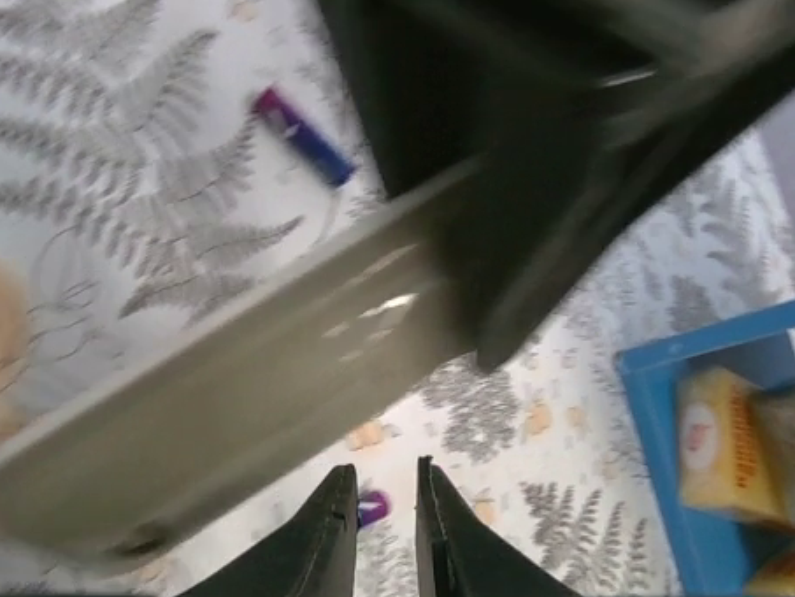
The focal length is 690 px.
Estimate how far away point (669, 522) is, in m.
0.35
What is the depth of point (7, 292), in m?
0.18
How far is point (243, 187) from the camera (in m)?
0.24
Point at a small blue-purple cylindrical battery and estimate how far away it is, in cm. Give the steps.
Location: (283, 120)
Opposite edges: (258, 95), (347, 181)
Size in the image = √((347 - 258)² + (181 - 95)²) = 124 px
Actual size ≈ 4.3 cm
Depth = focal length · actual size / size in the image = 690 · 4.3 / 124 = 23.9 cm
